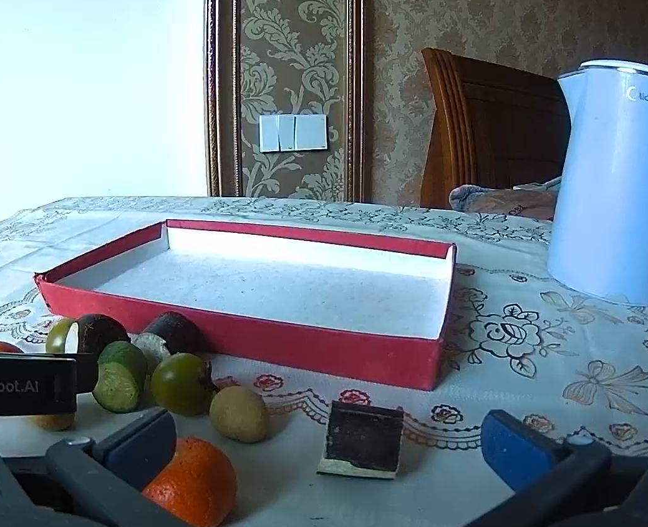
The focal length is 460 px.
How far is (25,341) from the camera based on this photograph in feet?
1.001

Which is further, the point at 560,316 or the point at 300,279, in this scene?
the point at 300,279

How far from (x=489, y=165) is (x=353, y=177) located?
1.423 feet

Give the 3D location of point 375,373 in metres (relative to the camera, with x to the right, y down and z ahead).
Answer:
(0.030, 0.063, 0.265)

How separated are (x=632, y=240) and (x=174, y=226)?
47.9 centimetres

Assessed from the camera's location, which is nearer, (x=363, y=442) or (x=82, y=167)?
(x=363, y=442)

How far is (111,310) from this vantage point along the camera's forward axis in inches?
12.49

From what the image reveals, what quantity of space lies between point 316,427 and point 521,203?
1070 millimetres

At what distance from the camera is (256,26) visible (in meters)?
0.993

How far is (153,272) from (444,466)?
1.123 feet

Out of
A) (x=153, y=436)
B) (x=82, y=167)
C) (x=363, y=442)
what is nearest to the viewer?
(x=153, y=436)

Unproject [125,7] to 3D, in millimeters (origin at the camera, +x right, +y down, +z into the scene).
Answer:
(-457, -602, 889)

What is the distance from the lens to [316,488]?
0.624ft

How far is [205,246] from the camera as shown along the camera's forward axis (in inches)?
19.46

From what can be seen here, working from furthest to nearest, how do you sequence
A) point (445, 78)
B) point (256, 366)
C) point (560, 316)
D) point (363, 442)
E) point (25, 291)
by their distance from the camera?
point (445, 78) → point (25, 291) → point (560, 316) → point (256, 366) → point (363, 442)

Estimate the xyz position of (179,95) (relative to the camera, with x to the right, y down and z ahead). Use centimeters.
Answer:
(-33.2, -39.2, 99.0)

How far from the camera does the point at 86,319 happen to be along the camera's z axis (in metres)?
0.264

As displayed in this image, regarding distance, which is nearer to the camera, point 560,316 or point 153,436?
point 153,436

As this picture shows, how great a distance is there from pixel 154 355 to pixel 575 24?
2056 mm

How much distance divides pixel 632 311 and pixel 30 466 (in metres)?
0.450

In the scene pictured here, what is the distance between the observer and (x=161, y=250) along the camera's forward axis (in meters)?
0.497

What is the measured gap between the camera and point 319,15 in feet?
3.463

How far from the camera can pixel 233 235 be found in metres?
0.482
